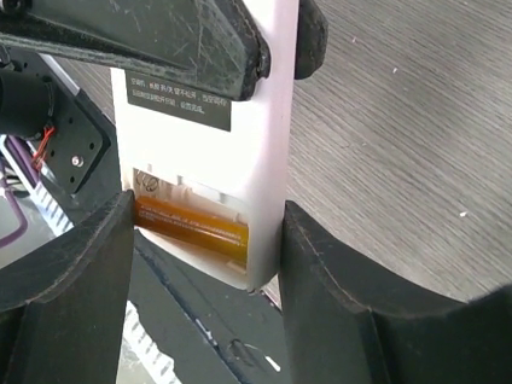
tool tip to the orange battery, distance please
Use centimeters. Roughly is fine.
2cm
